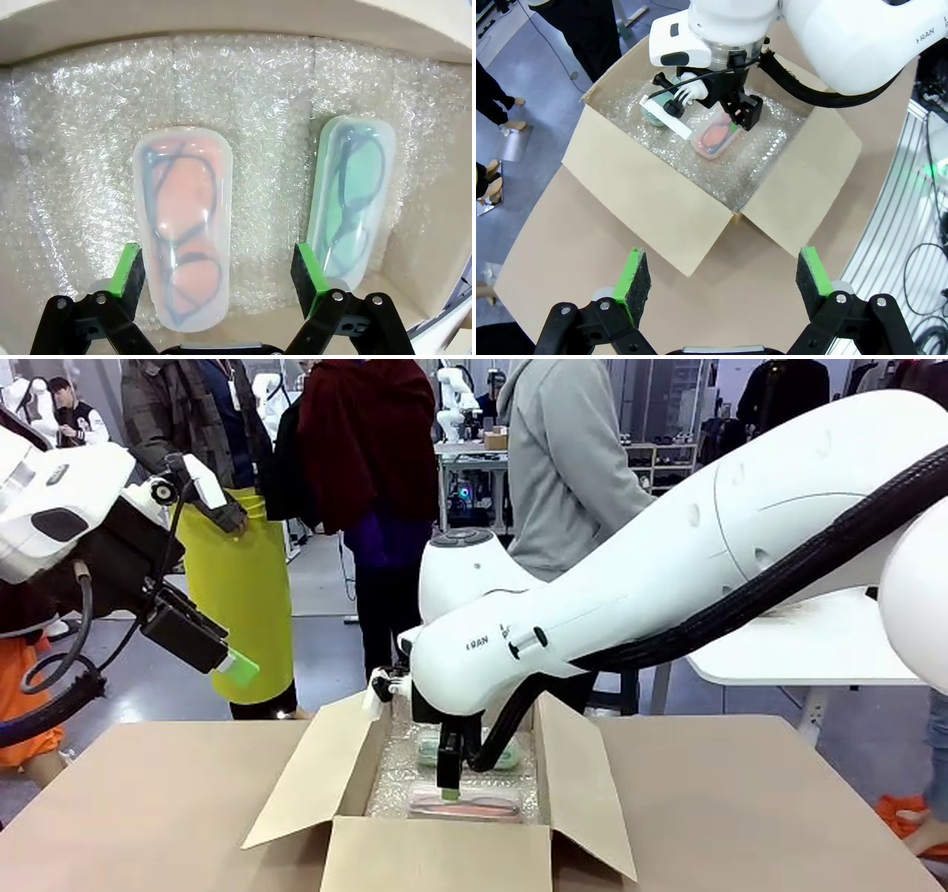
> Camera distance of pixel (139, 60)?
About 143 mm.
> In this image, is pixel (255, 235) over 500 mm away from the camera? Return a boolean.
false
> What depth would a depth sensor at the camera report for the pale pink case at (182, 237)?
Estimated at 182 mm.
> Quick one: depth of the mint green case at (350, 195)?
That's 184 mm.
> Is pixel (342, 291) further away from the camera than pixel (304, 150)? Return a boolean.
false
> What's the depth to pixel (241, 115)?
Estimated at 173 mm.
